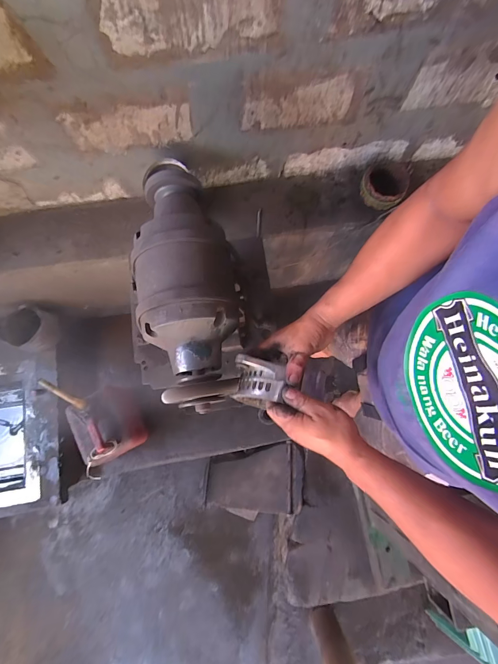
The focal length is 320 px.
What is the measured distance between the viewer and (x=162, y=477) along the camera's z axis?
2208 mm

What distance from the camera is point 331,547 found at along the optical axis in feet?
4.312

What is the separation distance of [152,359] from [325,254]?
34.88 inches

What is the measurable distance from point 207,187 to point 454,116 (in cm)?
78.2

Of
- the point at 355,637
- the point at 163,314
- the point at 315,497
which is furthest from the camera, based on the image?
the point at 355,637

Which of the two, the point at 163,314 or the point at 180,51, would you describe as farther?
the point at 180,51

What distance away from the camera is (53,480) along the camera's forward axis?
126.4 centimetres

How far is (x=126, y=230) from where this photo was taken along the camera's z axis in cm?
101.9

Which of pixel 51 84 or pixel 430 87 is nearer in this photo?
pixel 51 84

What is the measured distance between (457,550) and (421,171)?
4.051 ft

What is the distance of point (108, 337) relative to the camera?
1490mm

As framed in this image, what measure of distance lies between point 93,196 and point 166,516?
1915mm

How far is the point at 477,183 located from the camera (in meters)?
0.296

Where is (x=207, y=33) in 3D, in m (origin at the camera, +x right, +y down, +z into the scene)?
(-0.080, -0.581, 0.631)

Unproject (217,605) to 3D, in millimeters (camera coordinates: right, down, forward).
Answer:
(-202, 1751, 2077)

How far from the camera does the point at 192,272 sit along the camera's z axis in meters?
0.482

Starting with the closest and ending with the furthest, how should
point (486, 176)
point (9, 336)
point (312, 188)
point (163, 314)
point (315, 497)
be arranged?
point (486, 176), point (163, 314), point (312, 188), point (9, 336), point (315, 497)

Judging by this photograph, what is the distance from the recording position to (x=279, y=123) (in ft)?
2.863

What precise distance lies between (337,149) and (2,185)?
0.970 metres

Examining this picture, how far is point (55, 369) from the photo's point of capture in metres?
1.335

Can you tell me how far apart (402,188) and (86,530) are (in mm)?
2628

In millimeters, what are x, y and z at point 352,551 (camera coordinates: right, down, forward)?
(420, 892, 1321)
